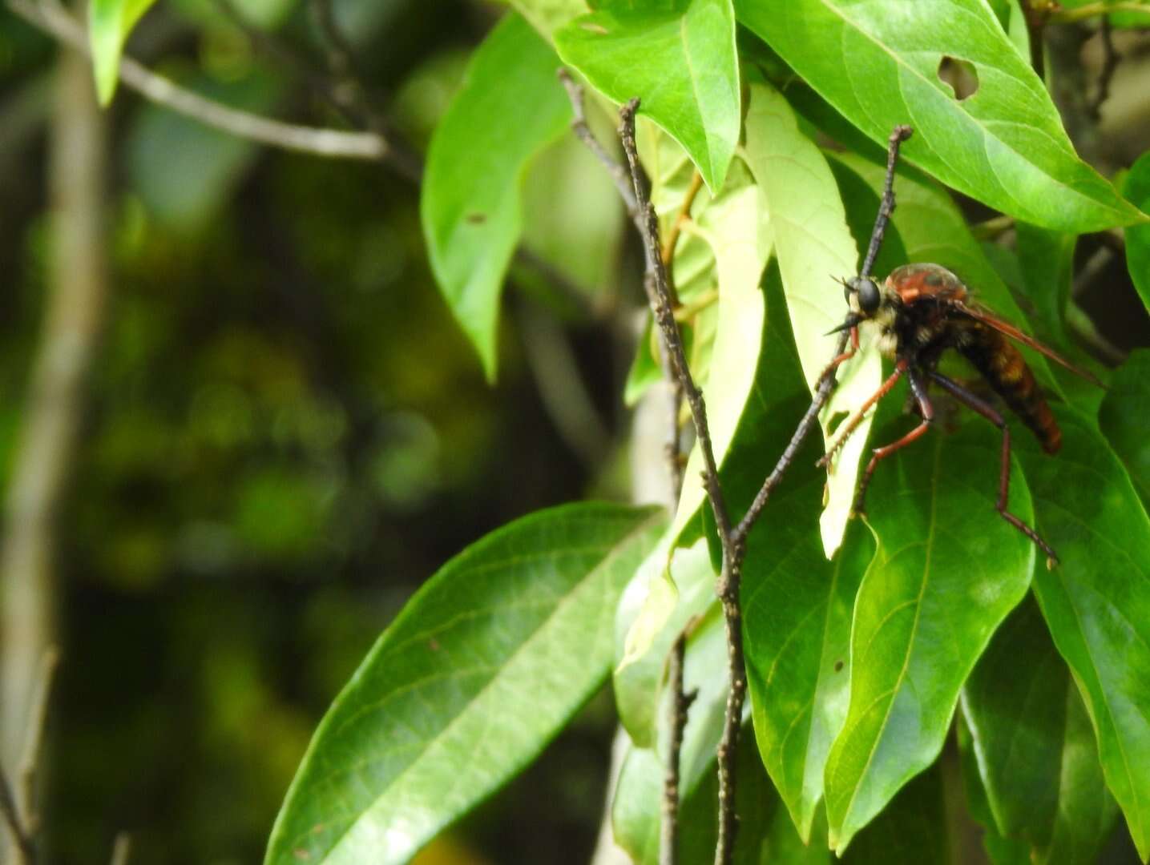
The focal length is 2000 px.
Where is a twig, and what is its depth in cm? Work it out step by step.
Pixel: (842, 340)
Opposite edges: (745, 540), (911, 130)
Apparent size = sqrt((911 - 745)^2 + (540 - 130)^2) = 442 px
True size ≈ 5.1 cm
Distance from the camera = focal length * true size / apparent size = 2000 * 5.1 / 442 = 23.1 cm
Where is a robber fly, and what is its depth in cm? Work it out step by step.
Pixel: (919, 347)
Opposite edges: (871, 278), (1057, 561)
Apparent size = sqrt((1057 - 871)^2 + (561 - 278)^2) = 339 px
True size ≈ 4.0 cm
Distance from the camera = focal length * true size / apparent size = 2000 * 4.0 / 339 = 23.6 cm
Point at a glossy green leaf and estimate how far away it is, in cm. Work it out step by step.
Pixel: (811, 277)
Opposite edges: (776, 91), (835, 549)
Apparent size = sqrt((835 - 776)^2 + (549 - 91)^2) = 462 px
True size ≈ 5.4 cm
Distance from the camera = focal length * true size / apparent size = 2000 * 5.4 / 462 = 23.4 cm
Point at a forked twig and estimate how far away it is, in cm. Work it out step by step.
Pixel: (710, 468)
Opposite edges: (635, 101), (721, 859)
Apparent size = sqrt((721 - 635)^2 + (859 - 101)^2) = 763 px
True size ≈ 8.7 cm
Distance from the camera = focal length * true size / apparent size = 2000 * 8.7 / 763 = 22.8 cm
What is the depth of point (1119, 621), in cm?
22.9
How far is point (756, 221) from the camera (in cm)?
24.1
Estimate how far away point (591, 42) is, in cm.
23.7
